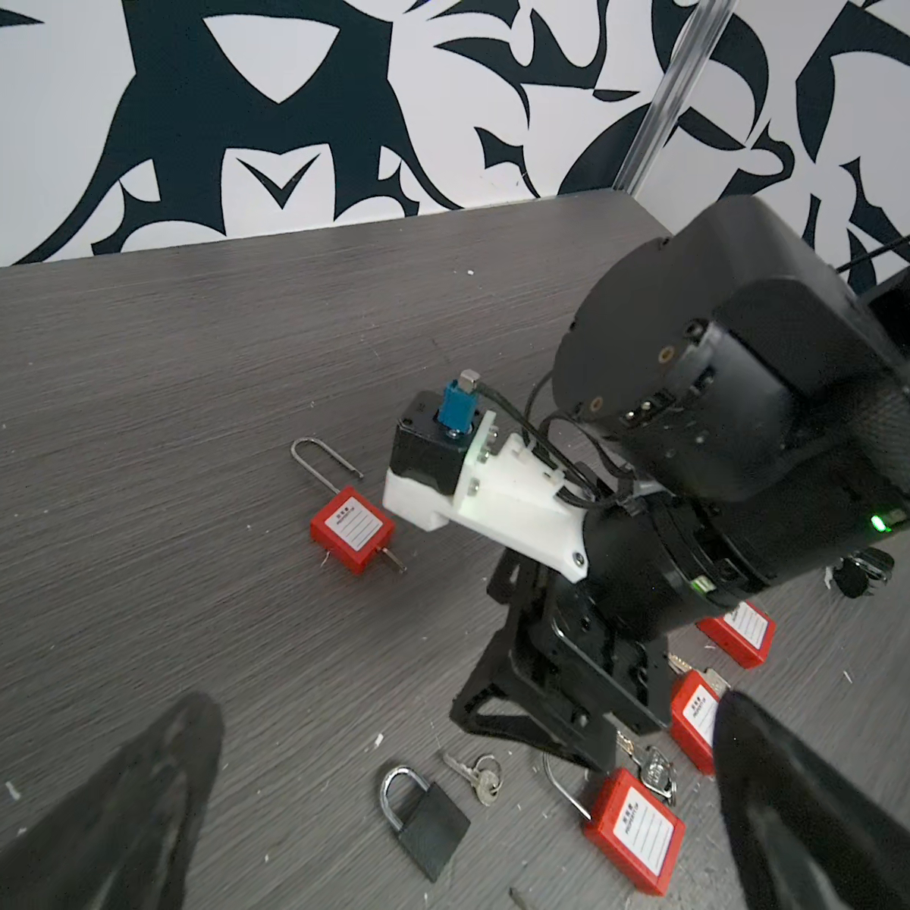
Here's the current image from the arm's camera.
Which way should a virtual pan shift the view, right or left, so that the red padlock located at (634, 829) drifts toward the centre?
Right

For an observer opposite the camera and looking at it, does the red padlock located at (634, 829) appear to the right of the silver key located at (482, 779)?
No

